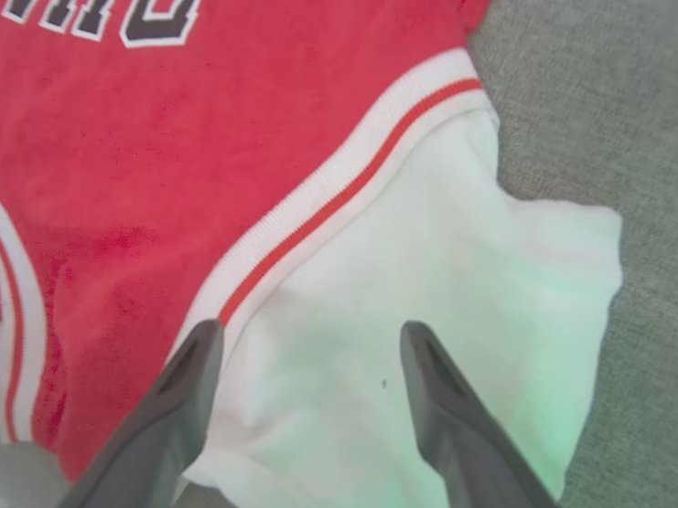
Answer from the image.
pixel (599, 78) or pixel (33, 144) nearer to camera It's pixel (599, 78).
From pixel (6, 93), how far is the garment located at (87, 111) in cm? Close to 3.9 cm.
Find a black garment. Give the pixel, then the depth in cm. No black garment in view, so I can't say.
